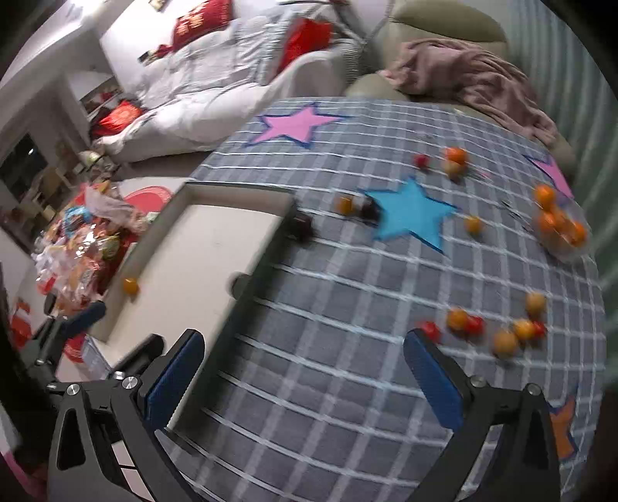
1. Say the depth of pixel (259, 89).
898 mm
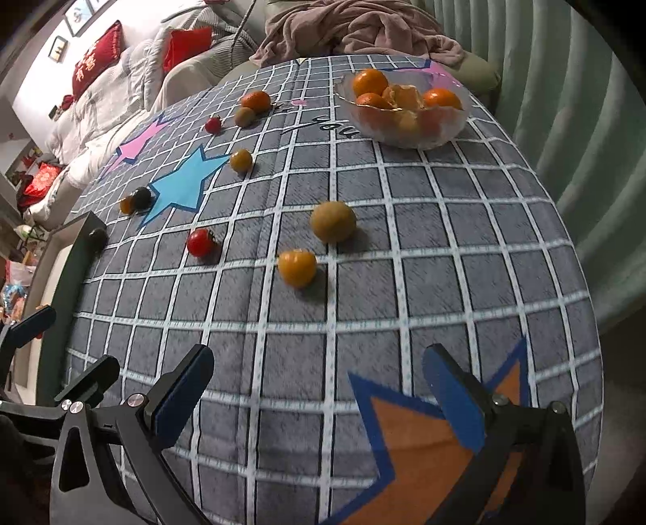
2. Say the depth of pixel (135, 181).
270 mm
